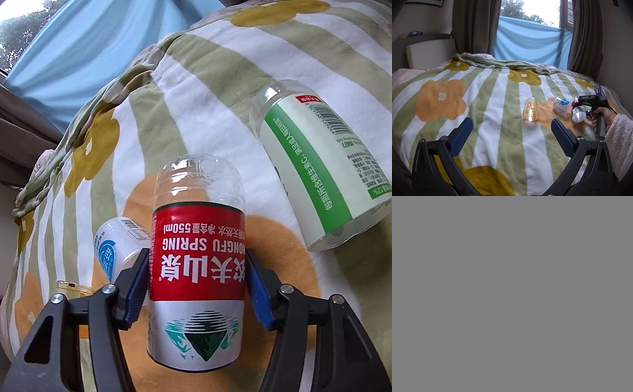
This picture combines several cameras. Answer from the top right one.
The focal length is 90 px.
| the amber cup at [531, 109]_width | 53 millimetres |
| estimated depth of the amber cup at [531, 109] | 314 millimetres |
